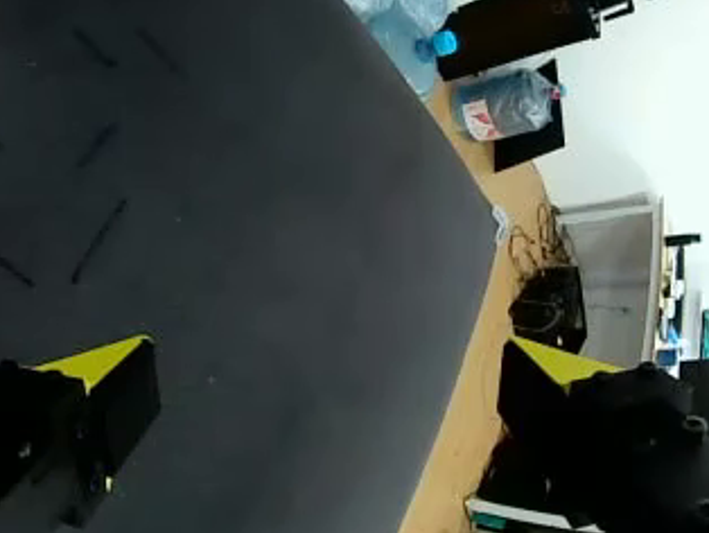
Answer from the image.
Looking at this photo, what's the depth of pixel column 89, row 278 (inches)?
The depth is 9.3 in.
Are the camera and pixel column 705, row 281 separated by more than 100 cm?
yep
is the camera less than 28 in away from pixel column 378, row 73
yep
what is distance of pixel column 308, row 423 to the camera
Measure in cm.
I'd say 34.7 cm.
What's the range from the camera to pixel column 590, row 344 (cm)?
256.3 cm.
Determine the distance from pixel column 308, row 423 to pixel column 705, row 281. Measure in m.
2.908 m or so.
